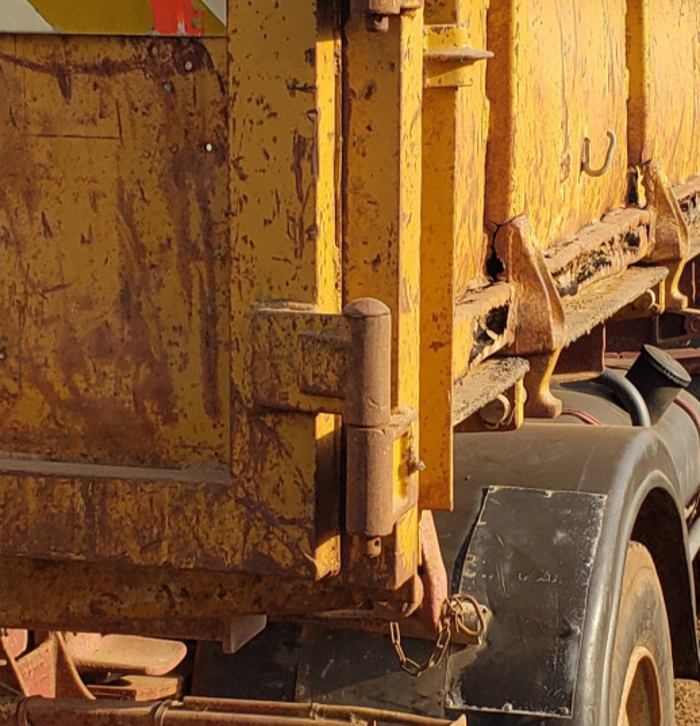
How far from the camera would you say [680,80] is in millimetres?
4131

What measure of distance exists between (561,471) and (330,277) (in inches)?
40.9

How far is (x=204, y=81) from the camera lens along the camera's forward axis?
193cm

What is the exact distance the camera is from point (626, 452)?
297 cm

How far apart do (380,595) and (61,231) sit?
526 mm

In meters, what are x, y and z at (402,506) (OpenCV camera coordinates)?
(0.05, 0.15, 2.00)

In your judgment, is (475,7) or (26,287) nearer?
(26,287)

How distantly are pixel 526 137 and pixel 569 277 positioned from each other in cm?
40

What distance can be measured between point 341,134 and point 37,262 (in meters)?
0.35

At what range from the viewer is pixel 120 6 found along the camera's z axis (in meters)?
1.92

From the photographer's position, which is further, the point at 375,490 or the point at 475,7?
the point at 475,7

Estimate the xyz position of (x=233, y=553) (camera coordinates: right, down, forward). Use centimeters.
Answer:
(-12, 19, 196)

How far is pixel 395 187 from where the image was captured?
193 centimetres

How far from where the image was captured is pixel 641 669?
10.3 ft

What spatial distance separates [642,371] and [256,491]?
273 cm

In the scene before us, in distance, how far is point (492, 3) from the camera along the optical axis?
2527 millimetres

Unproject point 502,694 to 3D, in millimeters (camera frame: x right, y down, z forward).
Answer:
(199, 437, 2614)

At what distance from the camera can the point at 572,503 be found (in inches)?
111

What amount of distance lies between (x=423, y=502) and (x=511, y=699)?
63 cm

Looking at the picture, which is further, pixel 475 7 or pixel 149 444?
pixel 475 7

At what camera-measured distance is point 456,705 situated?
261cm
